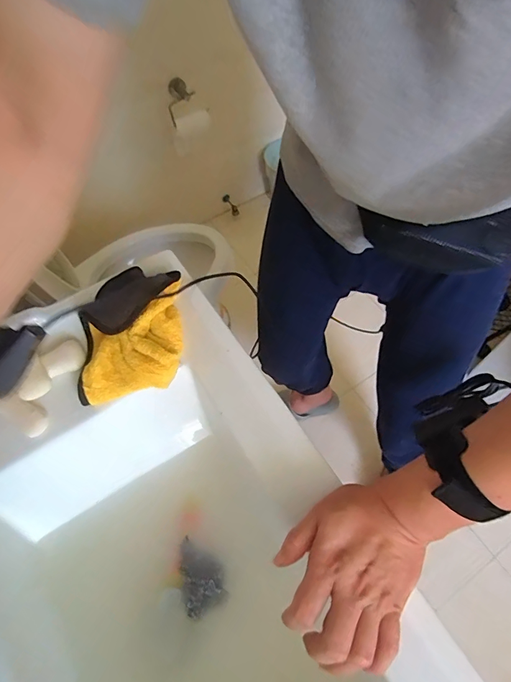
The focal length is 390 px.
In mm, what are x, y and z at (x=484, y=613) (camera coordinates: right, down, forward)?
(639, 759, 1102)

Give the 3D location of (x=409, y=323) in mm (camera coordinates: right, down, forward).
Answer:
(243, -27, 623)

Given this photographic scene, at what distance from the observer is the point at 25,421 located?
1.508 ft

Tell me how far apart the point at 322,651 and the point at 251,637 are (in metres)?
0.158

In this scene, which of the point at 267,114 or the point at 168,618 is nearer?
the point at 168,618

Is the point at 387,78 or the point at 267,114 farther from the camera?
the point at 267,114

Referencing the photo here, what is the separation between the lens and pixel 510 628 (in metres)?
1.078

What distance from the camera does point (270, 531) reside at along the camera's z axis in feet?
1.636

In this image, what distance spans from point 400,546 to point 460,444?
10.5cm

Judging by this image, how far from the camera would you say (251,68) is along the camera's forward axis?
1.619 meters

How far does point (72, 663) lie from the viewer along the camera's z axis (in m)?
0.404

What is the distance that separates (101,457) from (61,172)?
38.7cm

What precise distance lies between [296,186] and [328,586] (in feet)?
1.532

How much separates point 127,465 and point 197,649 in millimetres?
237

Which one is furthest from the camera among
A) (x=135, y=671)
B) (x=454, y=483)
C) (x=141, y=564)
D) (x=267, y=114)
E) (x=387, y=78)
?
(x=267, y=114)

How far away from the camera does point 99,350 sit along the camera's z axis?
47.7 cm

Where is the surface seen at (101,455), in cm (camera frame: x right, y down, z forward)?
(-21.4, 15.9, 54.9)

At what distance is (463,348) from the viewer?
60.9 cm

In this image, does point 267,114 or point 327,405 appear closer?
point 327,405

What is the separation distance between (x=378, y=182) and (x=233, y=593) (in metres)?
0.468

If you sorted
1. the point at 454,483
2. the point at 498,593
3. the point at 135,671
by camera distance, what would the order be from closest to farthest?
1. the point at 454,483
2. the point at 135,671
3. the point at 498,593

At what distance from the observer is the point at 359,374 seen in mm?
1366

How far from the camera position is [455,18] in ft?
0.581
